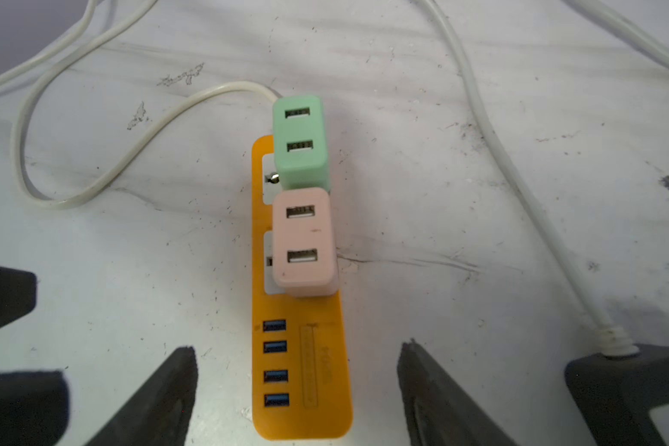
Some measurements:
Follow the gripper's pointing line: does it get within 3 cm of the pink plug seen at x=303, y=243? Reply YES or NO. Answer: YES
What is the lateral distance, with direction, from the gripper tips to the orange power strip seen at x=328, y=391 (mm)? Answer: 18 mm to the right
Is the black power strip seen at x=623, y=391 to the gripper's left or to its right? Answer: right
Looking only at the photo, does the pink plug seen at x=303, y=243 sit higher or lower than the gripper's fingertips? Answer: higher
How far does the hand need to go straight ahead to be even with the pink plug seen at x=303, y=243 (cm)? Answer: approximately 4 cm
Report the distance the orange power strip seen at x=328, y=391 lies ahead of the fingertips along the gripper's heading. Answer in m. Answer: approximately 0.02 m
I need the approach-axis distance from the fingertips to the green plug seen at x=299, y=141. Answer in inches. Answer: approximately 3 in
